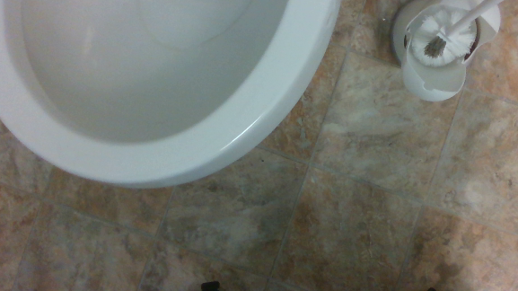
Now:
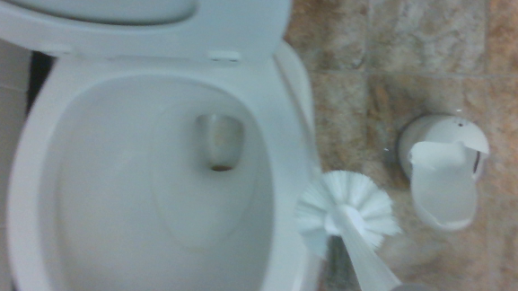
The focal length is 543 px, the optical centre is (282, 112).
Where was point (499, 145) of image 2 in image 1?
[494, 42]
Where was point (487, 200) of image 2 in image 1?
[465, 93]
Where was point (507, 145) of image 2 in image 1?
[501, 46]
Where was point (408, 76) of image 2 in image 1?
out of view
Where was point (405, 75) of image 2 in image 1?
out of view
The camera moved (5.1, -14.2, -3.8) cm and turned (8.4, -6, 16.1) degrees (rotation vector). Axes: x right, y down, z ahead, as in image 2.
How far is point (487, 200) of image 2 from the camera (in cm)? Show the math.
Same point in image 1: (465, 93)
Lens distortion: small
Without the rotation = (465, 93) rotated by (-8.4, 6, -16.1) degrees = (528, 112)
Disparity in y = 112 − 200 = -88 px
Pixels from centre = 112 − 112 = 0 px
Depth = (focal length × move down − pixels from centre × move ahead) ÷ disparity = (543 × (-14.2) − 0 × (-3.8)) ÷ (-88) = (-7710.6 − 0) ÷ (-88) = -7710.6 ÷ (-88) = 87.6 cm
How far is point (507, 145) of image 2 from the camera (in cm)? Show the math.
Same point in image 1: (501, 46)
Lens distortion: small
Without the rotation = (501, 46) rotated by (-8.4, 6, -16.1) degrees = (548, 56)
Disparity in y = 56 − 145 = -89 px
Pixels from centre = 56 − 112 = -56 px
Depth = (focal length × move down − pixels from centre × move ahead) ÷ disparity = (543 × (-14.2) − (-56) × (-3.8)) ÷ (-89) = (-7710.6 − 212.8) ÷ (-89) = -7923.4 ÷ (-89) = 89.0 cm
